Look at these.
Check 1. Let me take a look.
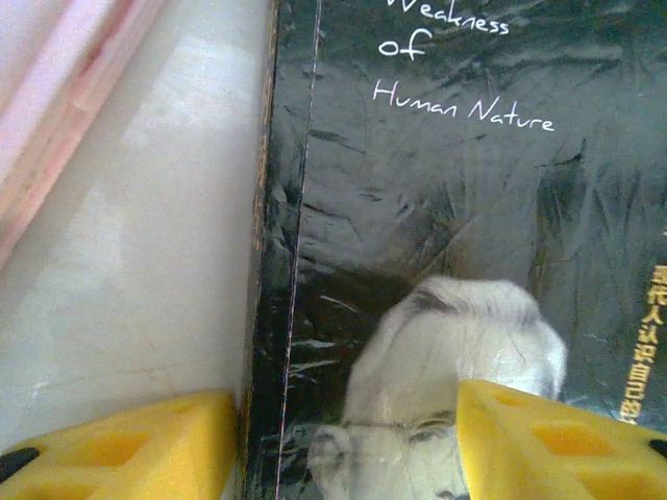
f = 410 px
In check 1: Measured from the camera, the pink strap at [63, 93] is 0.07 metres away.
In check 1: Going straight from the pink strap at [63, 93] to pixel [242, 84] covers 0.03 metres.
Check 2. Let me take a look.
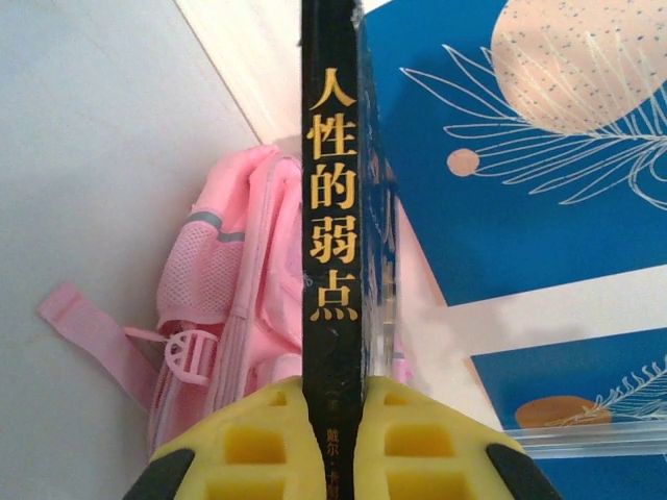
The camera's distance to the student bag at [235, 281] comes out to 0.30 metres.
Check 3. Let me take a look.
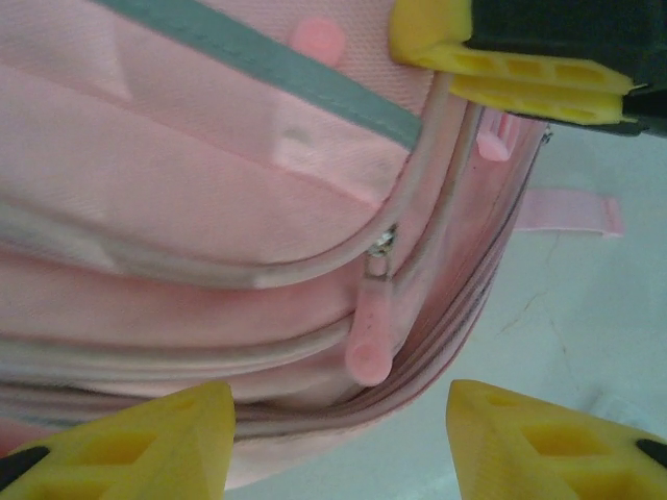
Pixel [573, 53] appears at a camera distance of 0.08 metres.
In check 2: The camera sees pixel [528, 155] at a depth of 0.46 metres.
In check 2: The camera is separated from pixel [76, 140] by 0.28 metres.
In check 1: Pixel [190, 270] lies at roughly 0.08 metres from the camera.
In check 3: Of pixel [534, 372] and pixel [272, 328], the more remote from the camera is pixel [534, 372].
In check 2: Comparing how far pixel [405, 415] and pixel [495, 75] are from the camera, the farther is pixel [495, 75].
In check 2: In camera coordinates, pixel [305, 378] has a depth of 0.08 metres.
